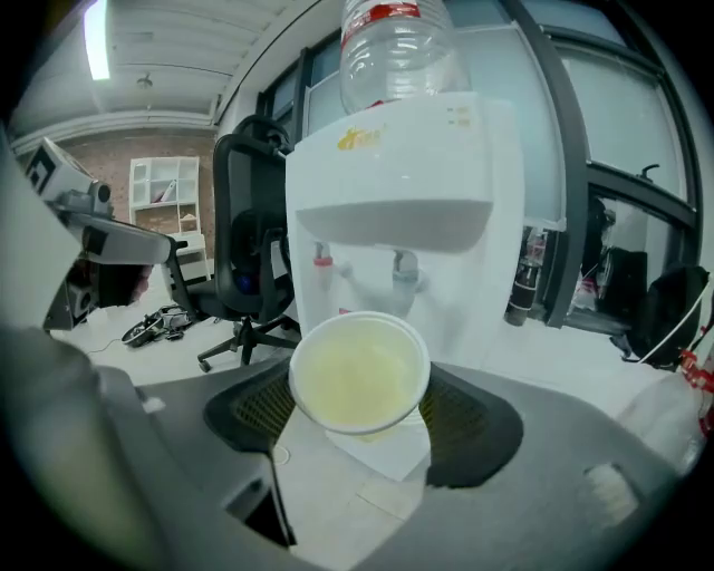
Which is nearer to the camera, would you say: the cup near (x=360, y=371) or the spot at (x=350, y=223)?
The cup near (x=360, y=371) is closer to the camera.
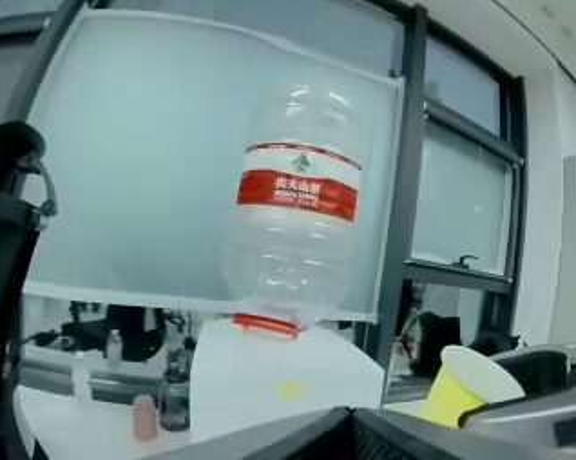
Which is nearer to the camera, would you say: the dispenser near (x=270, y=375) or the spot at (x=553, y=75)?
The dispenser near (x=270, y=375) is closer to the camera.
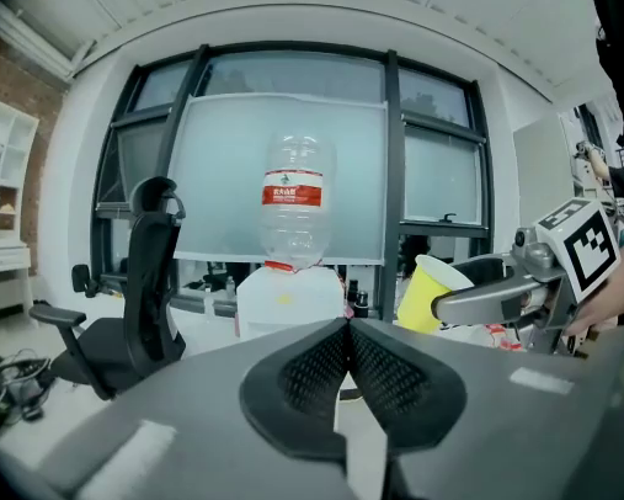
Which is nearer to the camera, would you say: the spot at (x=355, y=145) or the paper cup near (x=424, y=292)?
The paper cup near (x=424, y=292) is closer to the camera.
